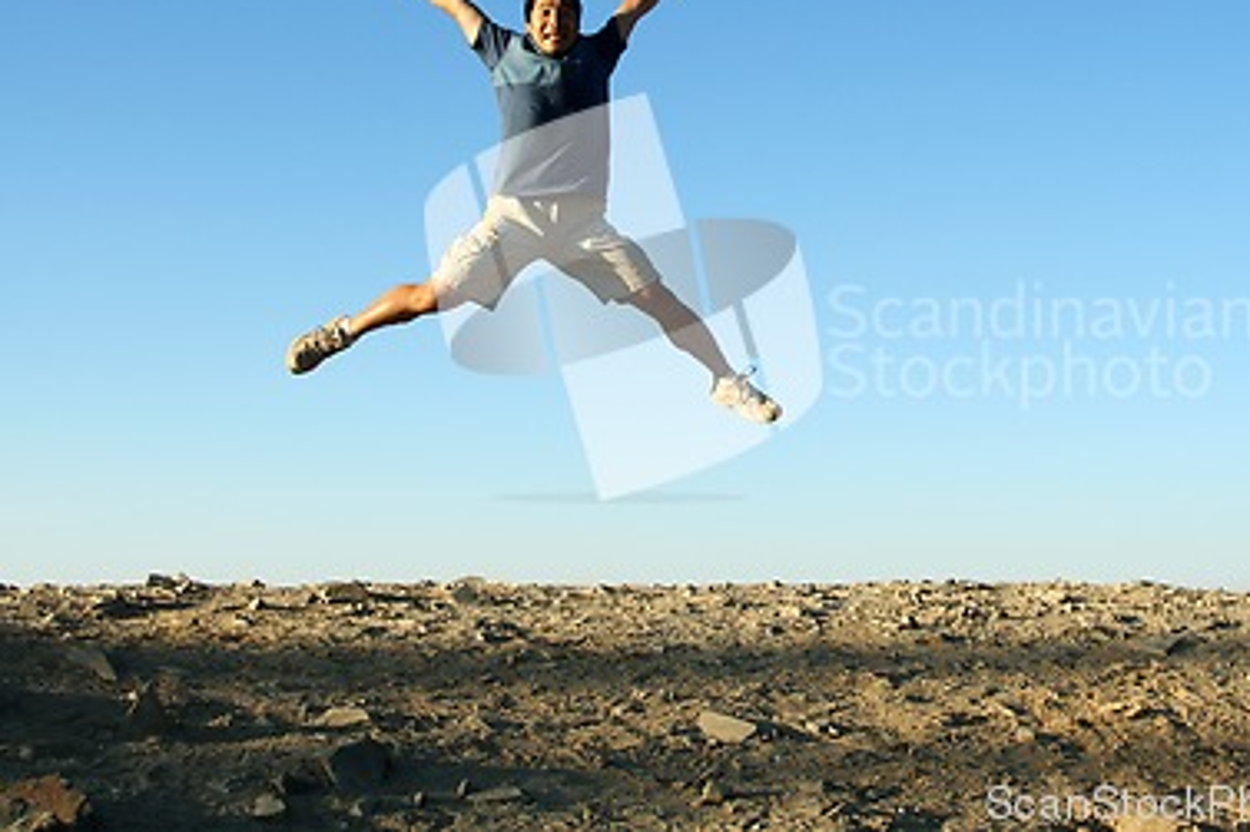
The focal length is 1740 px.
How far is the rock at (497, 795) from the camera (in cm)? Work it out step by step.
Edges: (467, 796), (524, 793)
Real span ≈ 25.1 cm
Span in pixels = sqrt((524 - 467)^2 + (796 - 793)^2) = 57 px
Depth = focal length * real span / span in pixels = 1740 * 25.1 / 57 = 766.2 cm
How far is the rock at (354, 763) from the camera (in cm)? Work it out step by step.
Edges: (324, 763), (393, 763)
Real span ≈ 31.1 cm
Span in pixels = 393 - 324 = 69 px
Depth = focal length * real span / span in pixels = 1740 * 31.1 / 69 = 784.3 cm
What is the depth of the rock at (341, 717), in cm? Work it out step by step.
Edges: (311, 721), (371, 716)
Real span ≈ 29.2 cm
Span in pixels = sqrt((371 - 311)^2 + (721 - 716)^2) = 60 px
Depth = focal length * real span / span in pixels = 1740 * 29.2 / 60 = 846.8 cm
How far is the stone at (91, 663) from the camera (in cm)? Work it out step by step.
Edges: (68, 647), (119, 680)
Real span ≈ 31.4 cm
Span in pixels = sqrt((119 - 68)^2 + (680 - 647)^2) = 61 px
Depth = focal length * real span / span in pixels = 1740 * 31.4 / 61 = 895.7 cm
